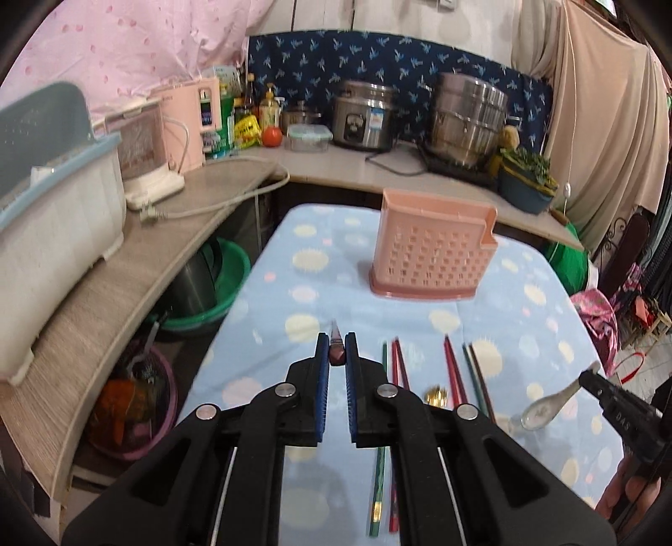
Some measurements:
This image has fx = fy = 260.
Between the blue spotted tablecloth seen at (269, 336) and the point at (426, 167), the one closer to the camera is the blue spotted tablecloth seen at (269, 336).
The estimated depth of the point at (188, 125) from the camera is 491 mm.
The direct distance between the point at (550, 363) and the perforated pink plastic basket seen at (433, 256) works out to 277 mm.
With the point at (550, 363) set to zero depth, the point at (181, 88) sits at 125 mm.
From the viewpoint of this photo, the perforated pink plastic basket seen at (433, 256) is 342 mm away.
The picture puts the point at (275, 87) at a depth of 981 mm.
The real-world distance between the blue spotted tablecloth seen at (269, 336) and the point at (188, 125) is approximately 561 mm.
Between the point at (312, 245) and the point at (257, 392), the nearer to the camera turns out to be the point at (257, 392).
